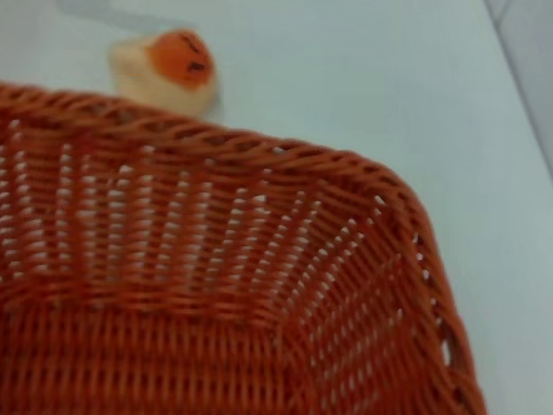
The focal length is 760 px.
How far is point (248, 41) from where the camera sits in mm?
530

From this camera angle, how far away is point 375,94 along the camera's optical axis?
0.535 meters

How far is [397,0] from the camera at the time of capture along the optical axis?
0.628 meters

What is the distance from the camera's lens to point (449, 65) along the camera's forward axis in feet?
1.888

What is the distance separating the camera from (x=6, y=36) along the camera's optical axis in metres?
0.468

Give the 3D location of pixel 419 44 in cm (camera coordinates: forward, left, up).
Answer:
(58.9, -11.2, 12.7)

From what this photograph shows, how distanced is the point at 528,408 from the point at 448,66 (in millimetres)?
282

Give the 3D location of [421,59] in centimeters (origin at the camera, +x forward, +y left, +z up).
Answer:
(57.5, -11.0, 11.3)

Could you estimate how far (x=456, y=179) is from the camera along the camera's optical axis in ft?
1.613

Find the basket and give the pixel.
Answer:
(193, 139)

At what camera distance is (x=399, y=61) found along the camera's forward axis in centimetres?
56.6

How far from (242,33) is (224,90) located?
67mm

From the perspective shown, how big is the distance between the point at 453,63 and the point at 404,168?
13.3 centimetres

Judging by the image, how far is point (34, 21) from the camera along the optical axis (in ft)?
1.591

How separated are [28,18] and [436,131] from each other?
0.900ft

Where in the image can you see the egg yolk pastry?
(167, 66)
